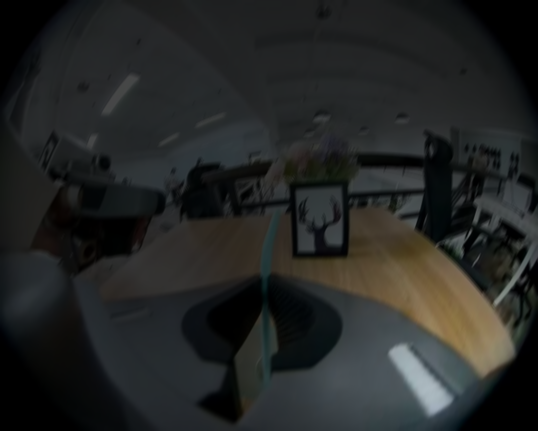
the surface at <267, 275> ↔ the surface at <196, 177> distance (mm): 921
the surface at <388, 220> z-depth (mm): 397
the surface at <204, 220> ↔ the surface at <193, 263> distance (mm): 375
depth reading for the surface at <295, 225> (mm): 330
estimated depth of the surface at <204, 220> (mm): 695
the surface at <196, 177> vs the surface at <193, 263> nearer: surface at <193, 263>
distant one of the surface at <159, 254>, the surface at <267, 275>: surface at <159, 254>
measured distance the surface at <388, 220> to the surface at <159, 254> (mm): 943
